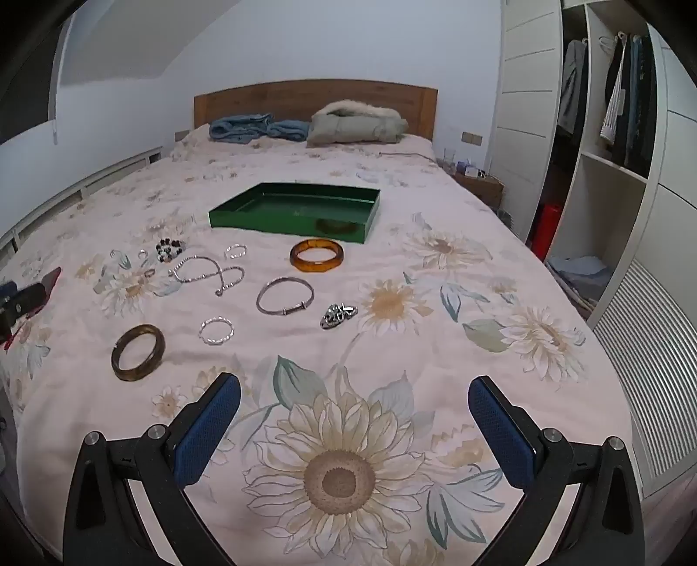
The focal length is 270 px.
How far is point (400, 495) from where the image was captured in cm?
14.8

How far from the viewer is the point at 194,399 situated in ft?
0.629

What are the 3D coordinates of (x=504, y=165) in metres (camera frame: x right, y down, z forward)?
(1.039, -0.910, 1.490)

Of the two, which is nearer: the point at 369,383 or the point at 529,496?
the point at 529,496

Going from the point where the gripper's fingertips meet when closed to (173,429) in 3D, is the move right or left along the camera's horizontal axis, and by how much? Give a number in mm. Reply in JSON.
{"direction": "left", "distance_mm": 55}

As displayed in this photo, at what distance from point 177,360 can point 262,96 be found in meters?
2.038

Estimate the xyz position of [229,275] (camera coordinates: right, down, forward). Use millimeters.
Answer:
(-168, -29, 334)

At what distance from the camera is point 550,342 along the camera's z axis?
0.252 metres

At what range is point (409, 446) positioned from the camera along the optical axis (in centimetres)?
17.9

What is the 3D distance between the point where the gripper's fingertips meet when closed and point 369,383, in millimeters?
100

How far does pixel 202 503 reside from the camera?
12.5 centimetres

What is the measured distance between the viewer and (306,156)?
1106 mm

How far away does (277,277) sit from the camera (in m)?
0.337

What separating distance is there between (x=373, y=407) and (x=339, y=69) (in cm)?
205.0

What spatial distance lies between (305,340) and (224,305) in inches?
4.48

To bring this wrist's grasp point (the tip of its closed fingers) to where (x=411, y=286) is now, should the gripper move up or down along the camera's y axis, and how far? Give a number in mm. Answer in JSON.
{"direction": "up", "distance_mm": 49}

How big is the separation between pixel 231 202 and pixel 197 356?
1.273 feet

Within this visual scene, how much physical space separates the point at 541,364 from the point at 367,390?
19.0 cm

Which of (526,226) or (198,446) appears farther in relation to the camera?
(526,226)

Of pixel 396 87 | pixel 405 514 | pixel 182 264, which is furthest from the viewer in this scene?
pixel 396 87

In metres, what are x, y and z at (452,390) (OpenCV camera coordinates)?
(0.087, 0.083, 0.218)

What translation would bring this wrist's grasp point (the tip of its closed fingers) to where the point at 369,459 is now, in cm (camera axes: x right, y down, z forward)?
(1.0, 8.2, 4.1)

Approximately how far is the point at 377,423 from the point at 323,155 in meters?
1.215

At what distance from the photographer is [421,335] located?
26.5 centimetres

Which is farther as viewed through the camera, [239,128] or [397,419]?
[239,128]

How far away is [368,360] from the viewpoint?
24.0 centimetres

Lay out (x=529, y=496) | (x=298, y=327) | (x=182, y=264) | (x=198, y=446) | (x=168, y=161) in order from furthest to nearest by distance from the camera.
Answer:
(x=168, y=161) → (x=182, y=264) → (x=298, y=327) → (x=198, y=446) → (x=529, y=496)
